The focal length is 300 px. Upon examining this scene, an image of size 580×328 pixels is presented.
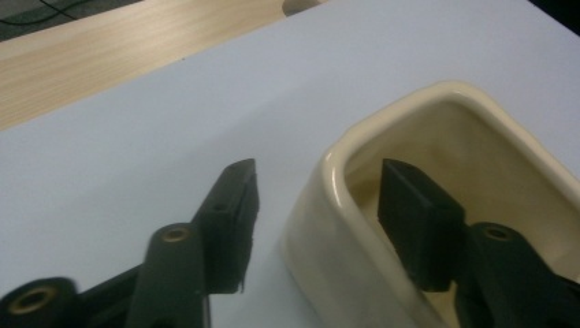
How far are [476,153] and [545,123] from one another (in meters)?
0.22

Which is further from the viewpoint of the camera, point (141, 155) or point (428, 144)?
point (141, 155)

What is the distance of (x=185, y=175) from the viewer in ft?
0.62

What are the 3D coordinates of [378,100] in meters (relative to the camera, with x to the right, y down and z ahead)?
(0.073, -0.053, 0.247)

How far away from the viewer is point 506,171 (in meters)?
0.11

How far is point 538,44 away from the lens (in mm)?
326

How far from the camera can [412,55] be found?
0.28m

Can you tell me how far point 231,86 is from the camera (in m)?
0.23

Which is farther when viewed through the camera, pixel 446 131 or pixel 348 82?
pixel 348 82

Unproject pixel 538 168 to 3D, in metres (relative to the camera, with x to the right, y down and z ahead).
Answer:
(0.087, 0.002, 0.104)

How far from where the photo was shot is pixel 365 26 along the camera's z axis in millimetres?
287

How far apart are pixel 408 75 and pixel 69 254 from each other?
11.09 inches

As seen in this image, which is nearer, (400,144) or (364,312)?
(364,312)

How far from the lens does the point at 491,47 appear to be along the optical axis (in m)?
0.31

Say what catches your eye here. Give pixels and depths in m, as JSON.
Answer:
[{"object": "cup", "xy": [356, 226], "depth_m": 0.082}]

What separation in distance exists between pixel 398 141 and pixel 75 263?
17.5 centimetres

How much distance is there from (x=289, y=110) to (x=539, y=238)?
0.17 m

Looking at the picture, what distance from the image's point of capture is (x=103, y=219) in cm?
17.0
